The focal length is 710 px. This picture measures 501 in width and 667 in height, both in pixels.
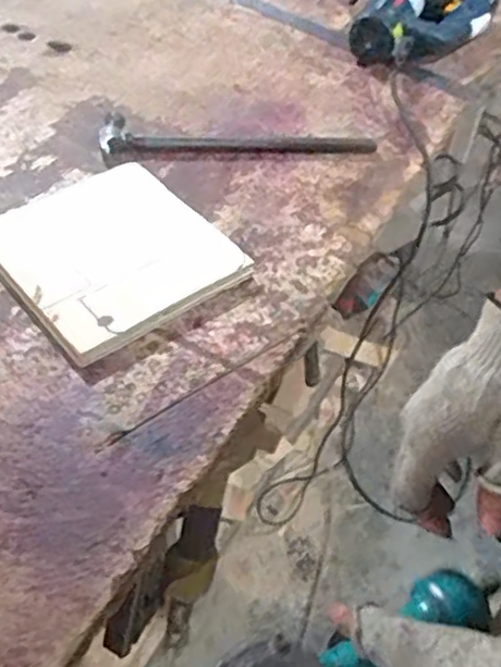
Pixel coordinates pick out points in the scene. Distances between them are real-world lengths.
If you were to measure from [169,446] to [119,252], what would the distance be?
0.20 meters

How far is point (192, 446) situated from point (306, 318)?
158mm

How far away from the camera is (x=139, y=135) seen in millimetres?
759

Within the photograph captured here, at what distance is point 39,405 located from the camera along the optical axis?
54.6 centimetres

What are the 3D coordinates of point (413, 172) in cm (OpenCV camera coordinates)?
(17.7, -17.5, 75.7)

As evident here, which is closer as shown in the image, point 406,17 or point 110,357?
point 110,357

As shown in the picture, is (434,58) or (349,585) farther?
(349,585)

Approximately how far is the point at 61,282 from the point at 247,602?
77.0cm

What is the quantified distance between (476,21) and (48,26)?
55.1 centimetres

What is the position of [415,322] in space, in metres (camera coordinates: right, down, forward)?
(0.362, -0.024, 1.535)

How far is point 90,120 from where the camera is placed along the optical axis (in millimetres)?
783

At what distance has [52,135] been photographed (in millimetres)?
755

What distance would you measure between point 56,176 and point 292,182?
23.9 centimetres

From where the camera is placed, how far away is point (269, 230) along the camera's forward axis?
2.252ft

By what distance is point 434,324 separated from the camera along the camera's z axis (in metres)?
1.53

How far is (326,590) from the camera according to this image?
120.9 centimetres

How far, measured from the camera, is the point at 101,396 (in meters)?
0.55

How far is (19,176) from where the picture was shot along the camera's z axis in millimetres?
715

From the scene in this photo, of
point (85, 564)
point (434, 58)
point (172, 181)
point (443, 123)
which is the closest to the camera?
point (85, 564)

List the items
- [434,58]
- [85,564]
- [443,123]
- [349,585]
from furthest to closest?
[349,585] > [434,58] > [443,123] > [85,564]

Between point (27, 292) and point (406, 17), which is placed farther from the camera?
point (406, 17)

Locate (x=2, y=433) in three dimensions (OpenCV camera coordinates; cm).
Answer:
(-18.1, 7.3, 52.8)

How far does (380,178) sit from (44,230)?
0.35 m
